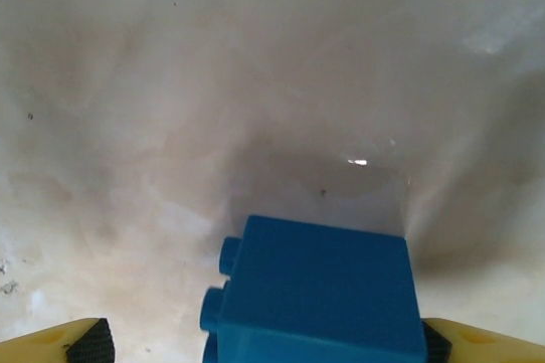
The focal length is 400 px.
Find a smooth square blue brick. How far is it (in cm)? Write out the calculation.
Position in the image: (314, 325)
Edges: (203, 305), (423, 338)
Size in pixels = sqrt((423 - 203)**2 + (338 - 305)**2) = 222 px
Real size ~ 4.2 cm
Depth = focal length * real size / size in pixels = 400 * 4.2 / 222 = 7.6 cm
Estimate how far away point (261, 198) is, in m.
0.094
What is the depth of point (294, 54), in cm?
7.3
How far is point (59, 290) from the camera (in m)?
0.130
